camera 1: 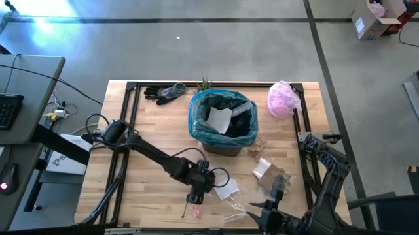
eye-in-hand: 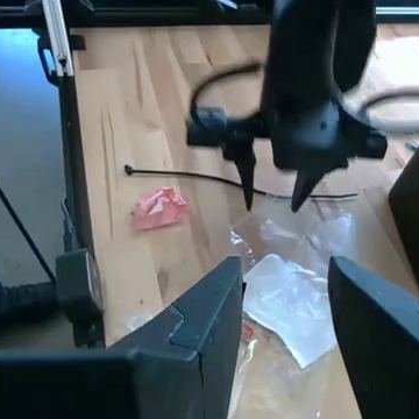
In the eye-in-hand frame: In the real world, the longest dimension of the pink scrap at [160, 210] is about 57 mm.
